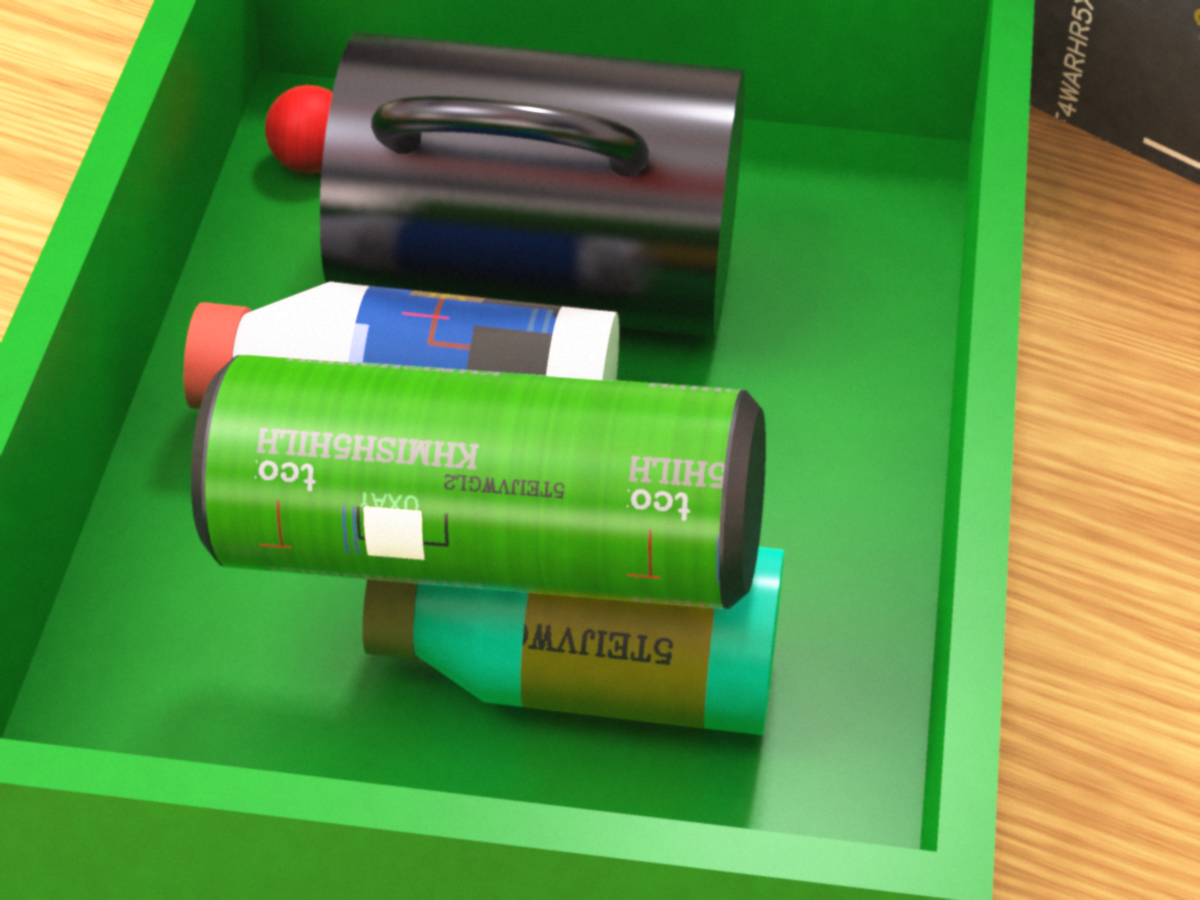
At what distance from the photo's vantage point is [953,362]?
84.3 centimetres

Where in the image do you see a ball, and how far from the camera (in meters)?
(299,128), 0.884 meters

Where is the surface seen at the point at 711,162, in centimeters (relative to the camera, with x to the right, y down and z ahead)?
(3.1, -8.0, 79.5)

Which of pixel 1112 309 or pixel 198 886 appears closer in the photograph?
pixel 198 886

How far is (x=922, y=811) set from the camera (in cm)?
71.7

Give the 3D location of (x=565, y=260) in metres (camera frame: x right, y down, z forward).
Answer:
(-0.010, -0.054, 0.805)

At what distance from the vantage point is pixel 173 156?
84.0 cm

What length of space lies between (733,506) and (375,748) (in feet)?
0.421

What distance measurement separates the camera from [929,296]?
2.838ft

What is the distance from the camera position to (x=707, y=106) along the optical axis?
31.58 inches

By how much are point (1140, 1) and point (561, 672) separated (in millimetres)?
319

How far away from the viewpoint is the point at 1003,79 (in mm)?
825

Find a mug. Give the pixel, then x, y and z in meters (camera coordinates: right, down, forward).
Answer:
(534,177), at (-0.018, -0.077, 0.798)

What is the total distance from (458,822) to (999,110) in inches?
11.87

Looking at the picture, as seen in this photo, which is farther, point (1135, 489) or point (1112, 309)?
point (1112, 309)

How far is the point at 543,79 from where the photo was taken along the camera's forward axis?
2.655 feet

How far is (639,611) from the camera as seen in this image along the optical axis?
0.706m

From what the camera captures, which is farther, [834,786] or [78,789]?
[834,786]

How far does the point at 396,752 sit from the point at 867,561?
145 mm
